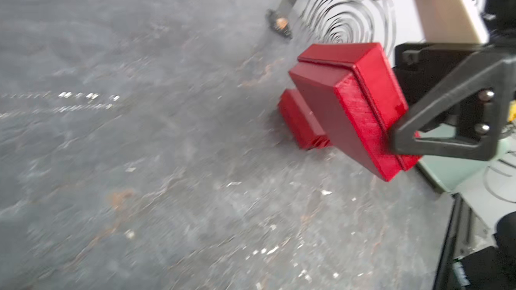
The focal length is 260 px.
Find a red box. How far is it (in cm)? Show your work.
Pixel: (310, 136)
Endpoints: (284, 90), (317, 148)
Size in pixels = sqrt((317 - 284)**2 + (148 - 90)**2) = 67 px
Real size ~ 9.2 cm
Depth = focal length * real size / size in pixels = 260 * 9.2 / 67 = 35.7 cm
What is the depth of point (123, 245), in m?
0.181
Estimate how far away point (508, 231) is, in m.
0.361
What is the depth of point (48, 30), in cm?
24.3
